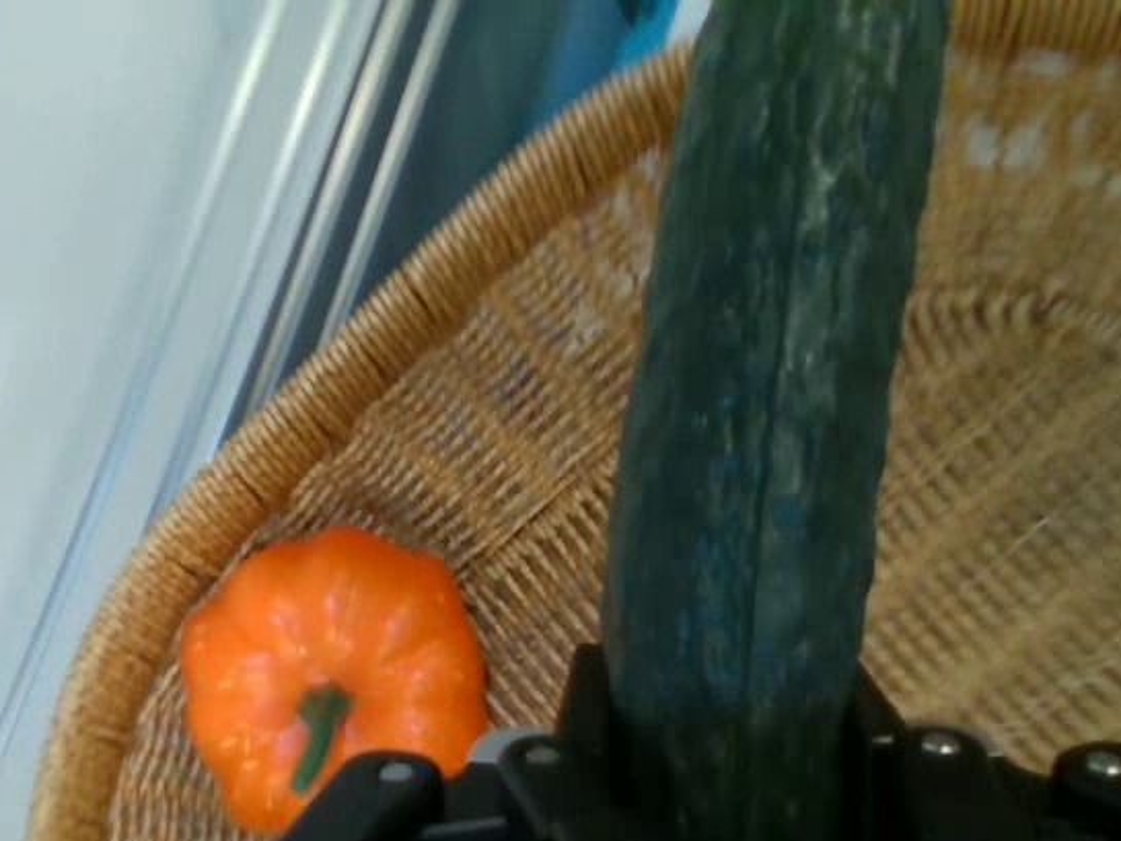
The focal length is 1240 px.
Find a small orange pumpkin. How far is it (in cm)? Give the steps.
Location: (334, 669)
Edge pixels: (186, 718), (471, 623)
Size in pixels = √((471 − 186)² + (718 − 623)²) = 300 px
Actual size ≈ 7.6 cm
Distance from the camera = focal length × actual size ÷ size in pixels = 1240 × 7.6 ÷ 300 = 31.4 cm
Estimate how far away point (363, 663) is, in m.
0.31
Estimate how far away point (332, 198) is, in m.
0.47
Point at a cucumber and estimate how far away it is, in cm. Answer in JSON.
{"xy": [776, 410], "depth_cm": 13.9}
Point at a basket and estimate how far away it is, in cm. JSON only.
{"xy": [539, 371], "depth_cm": 33.9}
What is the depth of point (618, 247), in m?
0.33
